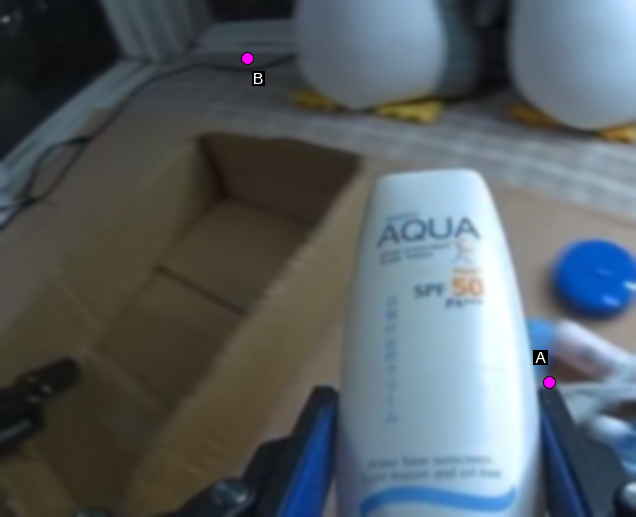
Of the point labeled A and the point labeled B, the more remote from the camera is the point labeled B.
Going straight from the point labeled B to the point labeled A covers 21 inches.
